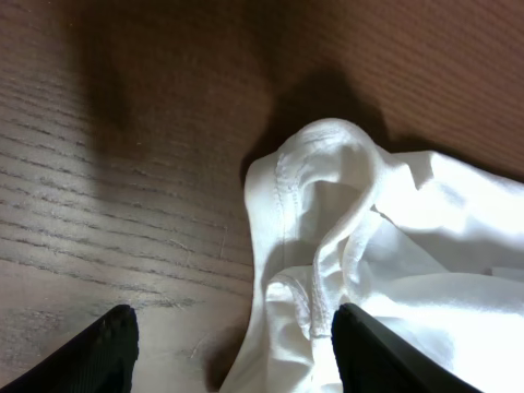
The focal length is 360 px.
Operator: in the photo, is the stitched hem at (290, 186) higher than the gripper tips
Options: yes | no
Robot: yes
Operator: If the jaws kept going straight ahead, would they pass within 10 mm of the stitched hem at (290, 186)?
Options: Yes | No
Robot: No
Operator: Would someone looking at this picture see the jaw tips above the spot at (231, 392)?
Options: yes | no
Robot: yes
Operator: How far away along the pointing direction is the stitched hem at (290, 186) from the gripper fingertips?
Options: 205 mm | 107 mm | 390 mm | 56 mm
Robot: 56 mm
